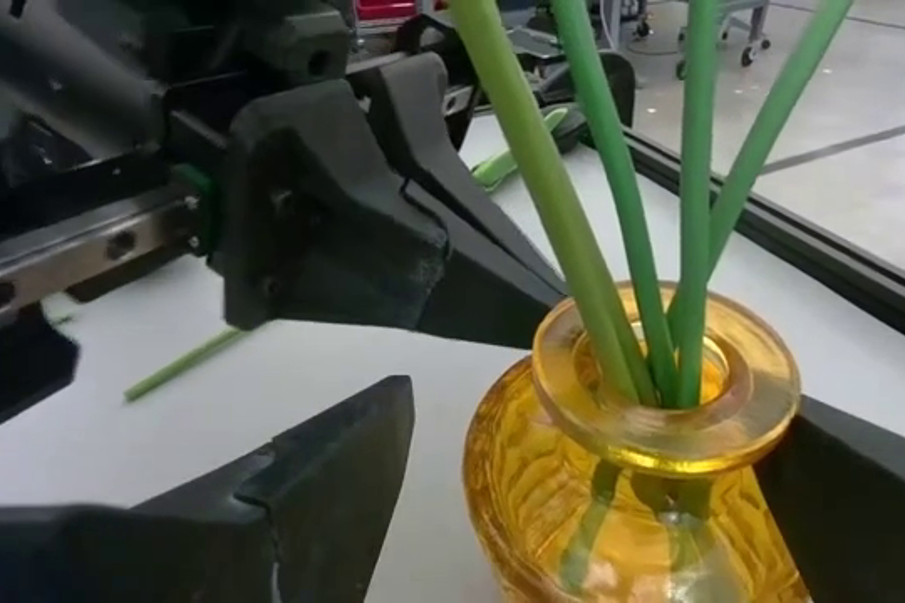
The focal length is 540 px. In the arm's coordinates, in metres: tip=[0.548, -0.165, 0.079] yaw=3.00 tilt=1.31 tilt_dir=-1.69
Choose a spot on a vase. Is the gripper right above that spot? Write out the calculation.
Vase: at (652, 453)
Spot straight below the gripper: (583, 396)
Error right in the image ≈ 0.009 m
Error up in the image ≈ -0.023 m
Image right, in the arm's axes = (cos(yaw), sin(yaw)) = (cos(3.00), sin(3.00)) = (-0.990, 0.141)
Image up, in the arm's axes = (-sin(yaw), cos(yaw)) = (-0.141, -0.990)
Move = error right × image right + error up × image up = 0.009 × (-0.990, 0.141) + (-0.023) × (-0.141, -0.990) = (-0.006, 0.024) m
New position = tip + move = (0.548, -0.165) + (-0.006, 0.024) = (0.542, -0.141) m
Length of the move = √((-0.006)² + 0.024²) = 0.025 m
Lined up (within 0.02 m)? 0.025 ≥ 0.02, so no
